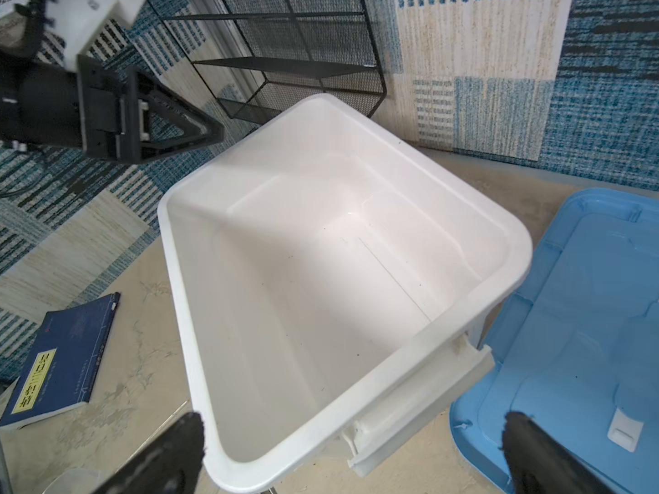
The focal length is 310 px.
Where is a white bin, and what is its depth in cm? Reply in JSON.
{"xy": [342, 259], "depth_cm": 44.5}
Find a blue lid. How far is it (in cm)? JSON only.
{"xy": [600, 346], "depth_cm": 29.2}
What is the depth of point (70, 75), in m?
0.23
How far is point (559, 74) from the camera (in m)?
0.37
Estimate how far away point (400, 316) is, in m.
0.37
